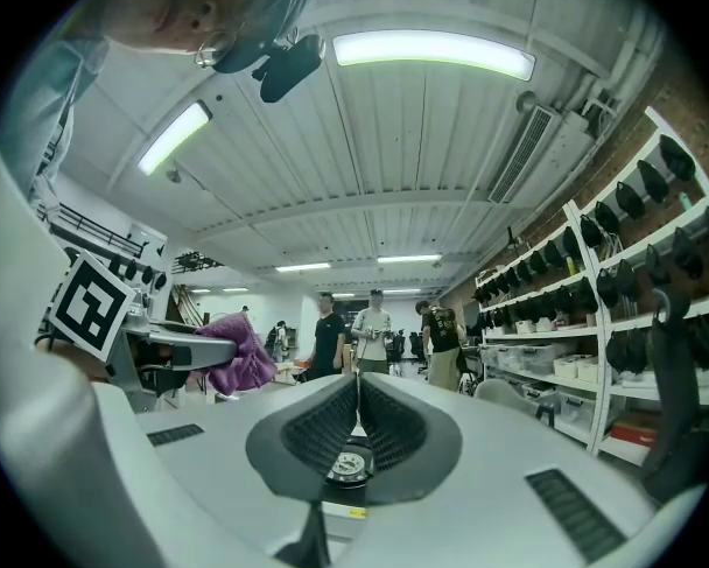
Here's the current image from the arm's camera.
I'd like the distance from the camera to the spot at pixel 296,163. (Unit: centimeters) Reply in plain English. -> The range from the camera to the spot at pixel 296,163 is 176.5 centimeters.
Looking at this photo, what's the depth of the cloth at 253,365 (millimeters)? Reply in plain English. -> Looking through the camera, the cloth at 253,365 is about 187 millimeters away.
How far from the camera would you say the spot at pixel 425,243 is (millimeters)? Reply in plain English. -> The spot at pixel 425,243 lies at roughly 3508 millimeters from the camera.
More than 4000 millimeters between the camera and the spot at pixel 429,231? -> No.
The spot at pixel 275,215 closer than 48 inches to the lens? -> No.
